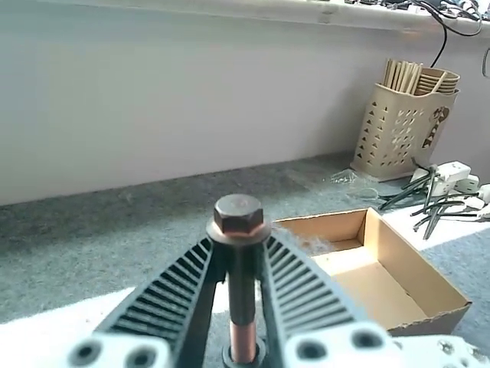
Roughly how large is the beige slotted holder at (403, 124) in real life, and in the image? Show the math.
Real size ≈ 15.0 cm
Edges: (379, 181), (414, 96)
Size in the image = sqrt((414 - 379)^2 + (181 - 96)^2) = 92 px
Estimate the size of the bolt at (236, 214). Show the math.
Real size ≈ 1.8 cm
Edges: (213, 214), (262, 214)
Size in the image = 262 - 213 = 49 px
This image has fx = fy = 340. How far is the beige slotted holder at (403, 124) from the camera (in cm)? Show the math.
Distance = focal length * real size / size in the image = 340 * 15.0 / 92 = 55.4 cm
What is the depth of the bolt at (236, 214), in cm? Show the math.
Distance = focal length * real size / size in the image = 340 * 1.8 / 49 = 12.5 cm
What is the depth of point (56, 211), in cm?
43.5
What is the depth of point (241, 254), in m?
0.119
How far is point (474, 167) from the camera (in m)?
0.953
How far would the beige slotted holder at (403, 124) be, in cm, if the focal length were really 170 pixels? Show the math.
Distance = focal length * real size / size in the image = 170 * 15.0 / 92 = 27.7 cm
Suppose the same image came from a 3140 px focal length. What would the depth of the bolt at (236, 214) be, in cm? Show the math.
Distance = focal length * real size / size in the image = 3140 * 1.8 / 49 = 115.3 cm
